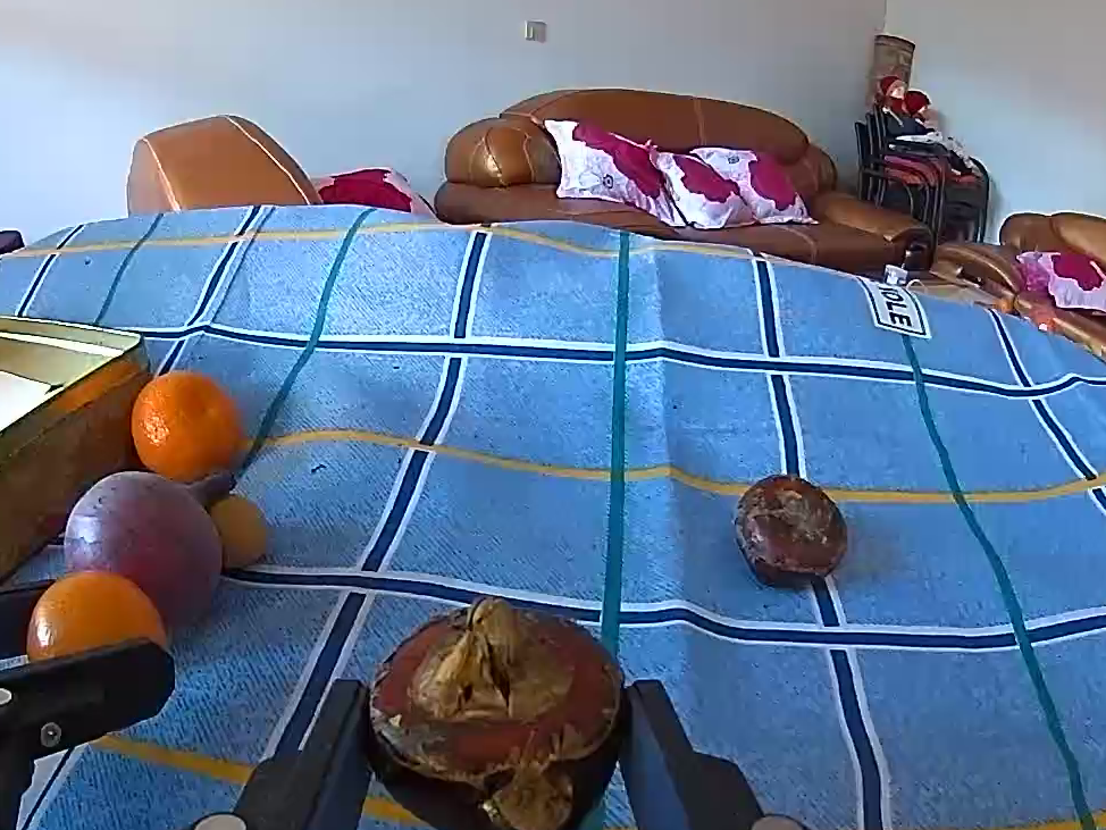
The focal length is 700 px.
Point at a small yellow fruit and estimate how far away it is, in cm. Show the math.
Location: (241, 529)
Edge pixels: (231, 494), (251, 566)
Size in pixels = sqrt((251 - 231)**2 + (566 - 494)**2) = 75 px
Physical size ~ 2.5 cm
Depth = focal length * physical size / size in pixels = 700 * 2.5 / 75 = 23.3 cm
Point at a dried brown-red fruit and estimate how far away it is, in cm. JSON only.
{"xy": [496, 731], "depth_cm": 10.0}
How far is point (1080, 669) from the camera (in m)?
0.177
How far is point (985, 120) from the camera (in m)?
2.738
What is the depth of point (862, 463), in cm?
27.4
